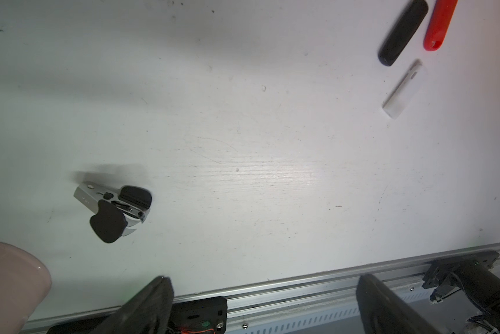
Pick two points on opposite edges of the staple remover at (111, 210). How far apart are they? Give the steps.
Real size ~ 4.4 cm
Edges: (108, 242), (113, 190)
Size in the image = sqrt((113 - 108)**2 + (242 - 190)**2) = 52 px
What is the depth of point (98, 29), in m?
0.131
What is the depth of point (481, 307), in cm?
37.3
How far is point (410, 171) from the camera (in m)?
0.267
